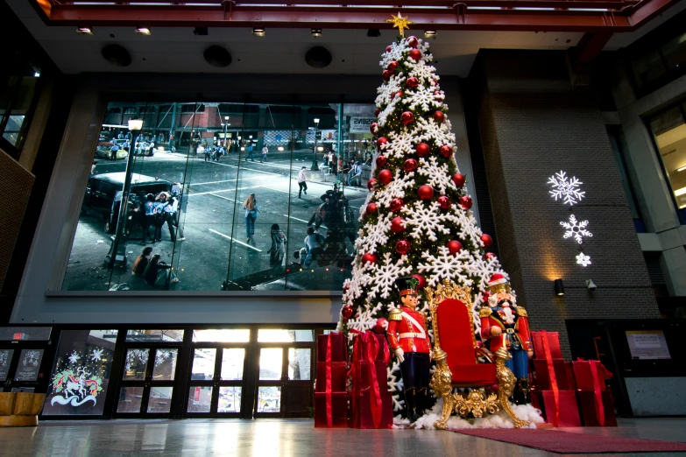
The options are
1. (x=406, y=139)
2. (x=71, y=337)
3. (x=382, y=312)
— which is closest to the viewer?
(x=382, y=312)

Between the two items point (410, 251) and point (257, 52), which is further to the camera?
point (257, 52)

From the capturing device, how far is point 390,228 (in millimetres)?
4574

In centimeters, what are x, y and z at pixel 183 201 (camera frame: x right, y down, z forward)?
(-434, -73, 1070)

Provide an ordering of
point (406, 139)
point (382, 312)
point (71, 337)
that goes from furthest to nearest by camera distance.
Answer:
point (71, 337) > point (406, 139) > point (382, 312)

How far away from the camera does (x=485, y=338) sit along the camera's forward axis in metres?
3.60

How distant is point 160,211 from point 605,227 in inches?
428

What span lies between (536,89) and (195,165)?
9411 millimetres

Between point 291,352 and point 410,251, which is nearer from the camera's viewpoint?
point 410,251

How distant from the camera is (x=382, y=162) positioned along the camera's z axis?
16.9ft

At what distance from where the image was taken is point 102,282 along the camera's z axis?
9.66m

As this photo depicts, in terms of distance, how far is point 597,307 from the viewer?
799cm

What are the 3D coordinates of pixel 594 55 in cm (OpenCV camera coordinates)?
(633, -435, 988)

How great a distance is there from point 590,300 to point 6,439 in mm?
9115

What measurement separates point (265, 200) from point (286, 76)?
12.6 feet

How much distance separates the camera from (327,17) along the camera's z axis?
9.16 meters

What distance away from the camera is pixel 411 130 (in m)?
5.22

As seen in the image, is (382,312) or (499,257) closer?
(382,312)

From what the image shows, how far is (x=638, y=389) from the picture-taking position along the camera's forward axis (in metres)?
6.80

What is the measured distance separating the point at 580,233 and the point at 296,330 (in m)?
6.85

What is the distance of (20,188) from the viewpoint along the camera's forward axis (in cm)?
932

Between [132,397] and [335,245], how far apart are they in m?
5.95

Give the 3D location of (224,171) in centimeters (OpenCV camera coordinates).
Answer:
(-338, -164, 1121)
